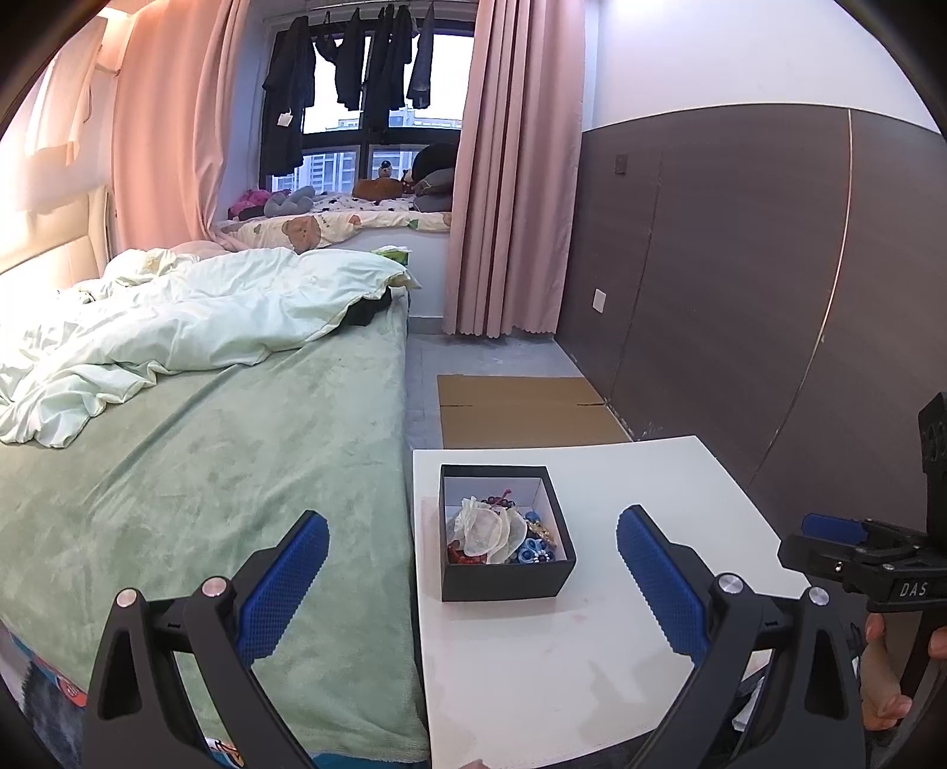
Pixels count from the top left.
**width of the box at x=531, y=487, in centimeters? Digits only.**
11.1

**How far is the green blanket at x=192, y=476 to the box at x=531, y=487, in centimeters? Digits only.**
41.1

